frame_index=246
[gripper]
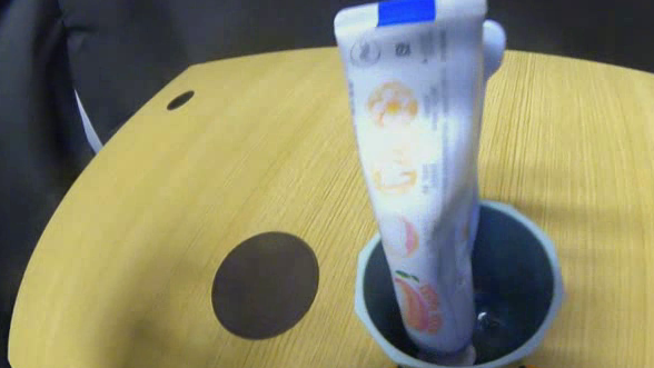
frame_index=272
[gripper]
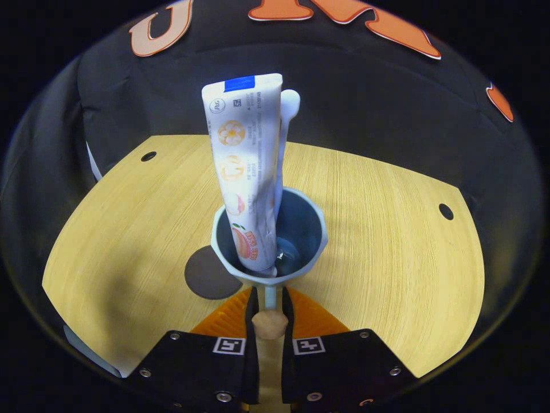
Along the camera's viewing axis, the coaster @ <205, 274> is 18.5 cm out.
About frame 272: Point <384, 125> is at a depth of 31.4 cm.
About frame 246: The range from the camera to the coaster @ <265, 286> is 25.1 cm.
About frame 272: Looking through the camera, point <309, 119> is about 37.0 cm away.
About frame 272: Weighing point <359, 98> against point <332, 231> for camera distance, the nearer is point <332, 231>.
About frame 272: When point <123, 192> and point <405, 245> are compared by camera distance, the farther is point <123, 192>.
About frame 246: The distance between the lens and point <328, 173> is 31.4 cm.
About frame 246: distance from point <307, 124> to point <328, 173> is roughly 9.3 cm
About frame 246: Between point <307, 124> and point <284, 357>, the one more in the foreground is point <284, 357>.
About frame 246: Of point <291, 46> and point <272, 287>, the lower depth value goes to point <272, 287>.
